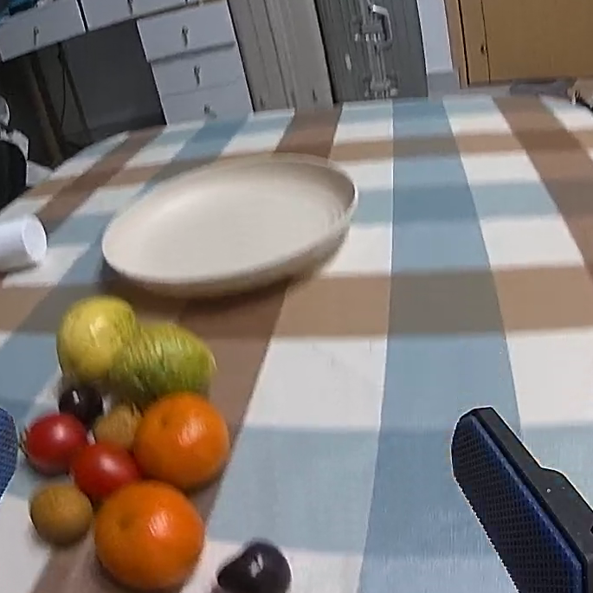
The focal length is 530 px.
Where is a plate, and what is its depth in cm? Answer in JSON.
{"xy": [331, 188], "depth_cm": 44.1}
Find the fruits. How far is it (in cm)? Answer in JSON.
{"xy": [147, 433], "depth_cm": 22.5}
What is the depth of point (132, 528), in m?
0.18
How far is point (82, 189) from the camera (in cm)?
64.1
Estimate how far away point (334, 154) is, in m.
0.55
